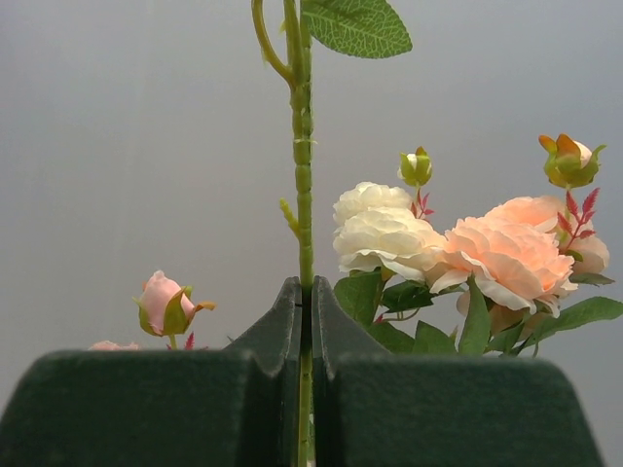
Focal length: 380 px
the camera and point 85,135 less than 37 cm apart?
nope
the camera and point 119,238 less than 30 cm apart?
nope
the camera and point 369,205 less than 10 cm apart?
nope
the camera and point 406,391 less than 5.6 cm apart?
yep
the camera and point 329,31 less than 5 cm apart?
nope
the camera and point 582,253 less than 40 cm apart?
yep
